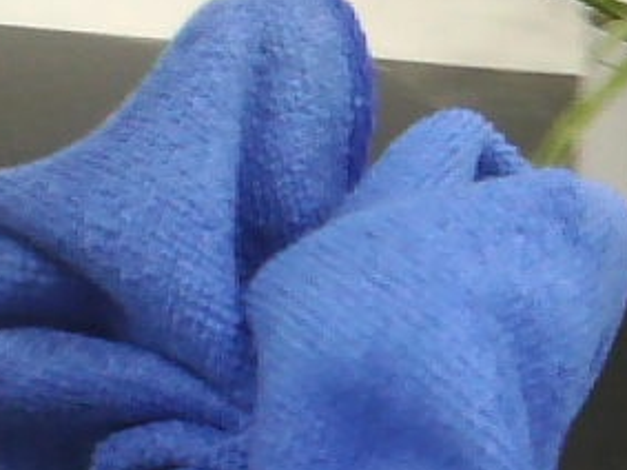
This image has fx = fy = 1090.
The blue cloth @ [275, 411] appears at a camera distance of 0.090 m.
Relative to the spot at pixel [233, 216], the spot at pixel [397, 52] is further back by 1.100 m.
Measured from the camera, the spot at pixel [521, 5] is 1.206 m away.
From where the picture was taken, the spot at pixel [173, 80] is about 0.115 m away.
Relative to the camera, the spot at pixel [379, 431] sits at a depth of 0.088 m.
